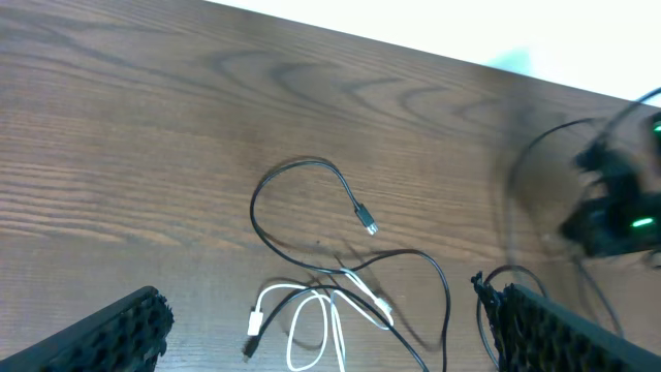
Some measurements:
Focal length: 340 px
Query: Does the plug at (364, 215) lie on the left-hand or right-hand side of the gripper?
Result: right
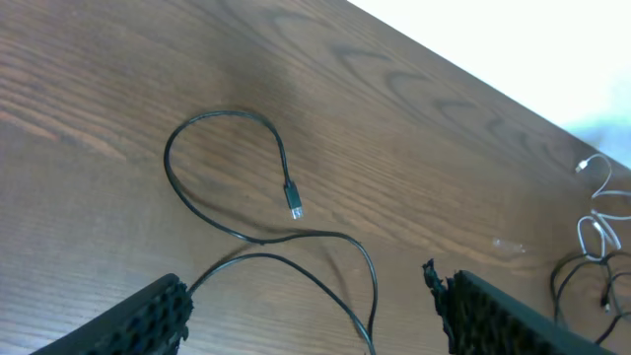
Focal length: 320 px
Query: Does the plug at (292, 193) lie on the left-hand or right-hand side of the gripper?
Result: left
